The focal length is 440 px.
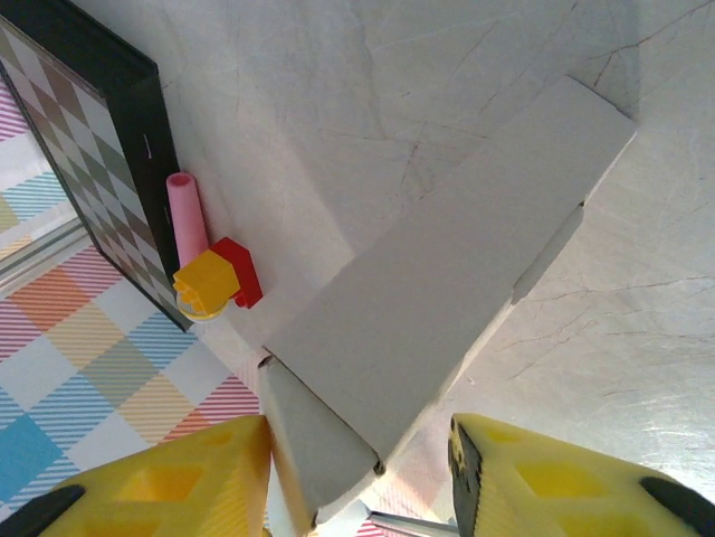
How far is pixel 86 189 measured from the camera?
440mm

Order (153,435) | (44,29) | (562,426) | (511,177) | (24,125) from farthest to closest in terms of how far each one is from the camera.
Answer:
(153,435), (24,125), (44,29), (562,426), (511,177)

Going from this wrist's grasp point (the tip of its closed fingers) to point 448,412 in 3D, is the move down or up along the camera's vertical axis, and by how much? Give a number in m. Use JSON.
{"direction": "down", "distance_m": 0.071}

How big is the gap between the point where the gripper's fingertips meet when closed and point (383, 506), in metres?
0.629

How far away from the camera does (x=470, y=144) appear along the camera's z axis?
17.5 centimetres

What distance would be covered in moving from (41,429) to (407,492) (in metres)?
0.562

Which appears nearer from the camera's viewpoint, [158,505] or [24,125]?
[158,505]

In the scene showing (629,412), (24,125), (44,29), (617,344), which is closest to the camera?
(617,344)

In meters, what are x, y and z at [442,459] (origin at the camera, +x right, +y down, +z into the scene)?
(0.081, 0.169, 0.391)

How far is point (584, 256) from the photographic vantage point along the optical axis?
0.567 feet

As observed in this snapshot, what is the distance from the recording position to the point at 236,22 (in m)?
0.217

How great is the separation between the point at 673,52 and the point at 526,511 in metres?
0.126

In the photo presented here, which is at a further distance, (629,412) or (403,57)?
(629,412)

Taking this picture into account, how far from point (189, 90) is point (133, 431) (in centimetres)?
61.9

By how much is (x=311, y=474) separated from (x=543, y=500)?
0.037 metres

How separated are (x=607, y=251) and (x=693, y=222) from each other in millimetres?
30

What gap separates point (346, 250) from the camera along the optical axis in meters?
0.280

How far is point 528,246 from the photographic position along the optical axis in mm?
102

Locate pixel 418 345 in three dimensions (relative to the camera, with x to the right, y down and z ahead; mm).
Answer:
(13, 15, 87)

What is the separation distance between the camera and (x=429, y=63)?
6.49 inches

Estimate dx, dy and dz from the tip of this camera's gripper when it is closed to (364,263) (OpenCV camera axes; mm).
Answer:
(1, -37, 4)

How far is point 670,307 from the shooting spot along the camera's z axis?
6.40 inches

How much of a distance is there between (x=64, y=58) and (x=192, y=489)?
12.59 inches

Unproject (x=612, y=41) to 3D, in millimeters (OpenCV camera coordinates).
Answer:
(75, -65, 124)

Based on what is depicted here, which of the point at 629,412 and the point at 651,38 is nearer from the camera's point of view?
the point at 651,38

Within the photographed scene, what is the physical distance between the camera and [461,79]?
0.526 feet

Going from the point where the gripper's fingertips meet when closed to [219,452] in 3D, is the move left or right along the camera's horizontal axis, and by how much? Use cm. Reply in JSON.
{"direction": "left", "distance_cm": 2.4}
